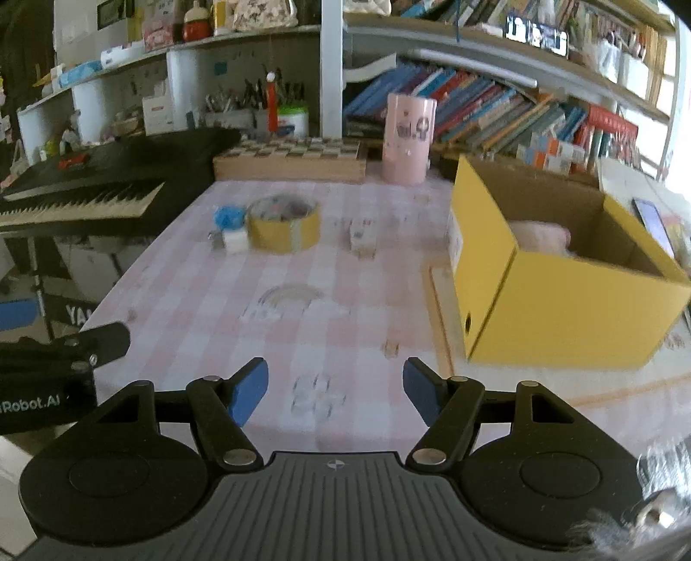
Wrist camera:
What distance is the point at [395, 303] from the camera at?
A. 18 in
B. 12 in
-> B
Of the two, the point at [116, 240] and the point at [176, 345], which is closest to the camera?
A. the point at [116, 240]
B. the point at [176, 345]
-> B
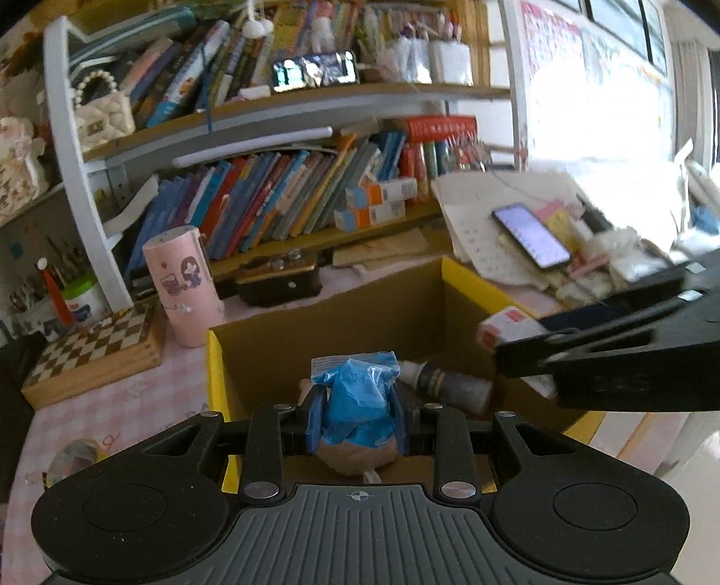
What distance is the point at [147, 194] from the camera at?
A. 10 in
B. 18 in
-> B
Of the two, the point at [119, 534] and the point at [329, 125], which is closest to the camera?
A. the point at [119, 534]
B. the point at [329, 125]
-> A
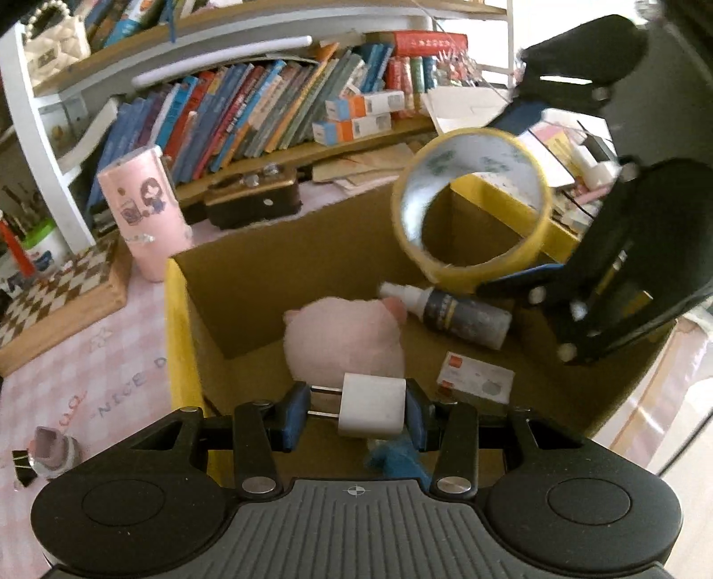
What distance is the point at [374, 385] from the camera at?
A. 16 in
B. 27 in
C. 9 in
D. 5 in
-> D
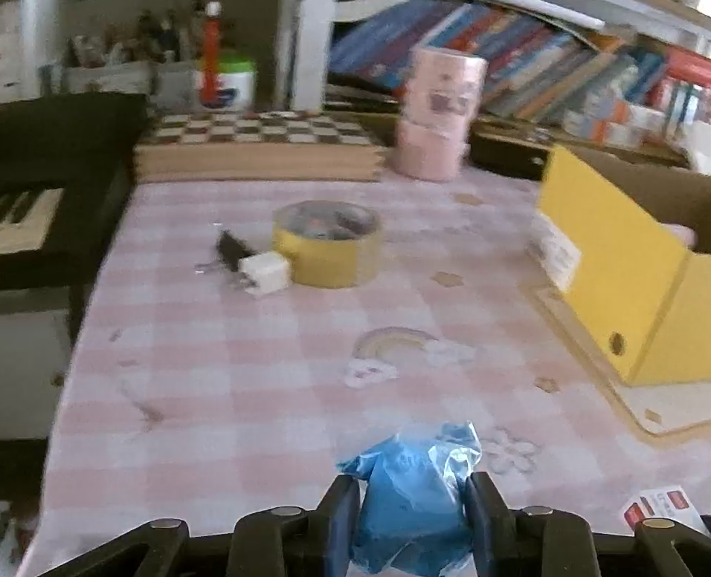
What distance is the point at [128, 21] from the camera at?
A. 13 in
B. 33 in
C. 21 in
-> B
